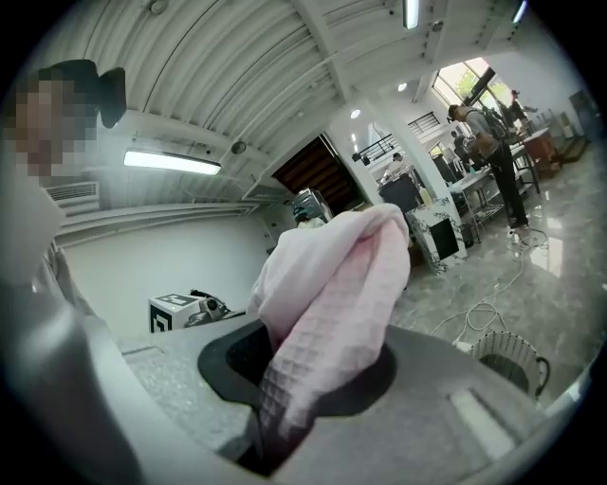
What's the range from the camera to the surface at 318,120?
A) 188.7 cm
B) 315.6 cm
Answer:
A)
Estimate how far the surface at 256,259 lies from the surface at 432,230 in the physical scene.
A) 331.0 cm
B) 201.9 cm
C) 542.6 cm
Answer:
A)
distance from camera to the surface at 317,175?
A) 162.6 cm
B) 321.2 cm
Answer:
B)
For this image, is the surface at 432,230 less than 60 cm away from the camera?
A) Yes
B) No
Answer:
B)
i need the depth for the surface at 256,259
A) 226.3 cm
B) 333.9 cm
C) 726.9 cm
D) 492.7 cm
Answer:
B)
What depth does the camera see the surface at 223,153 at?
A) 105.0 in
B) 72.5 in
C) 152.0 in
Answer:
B)
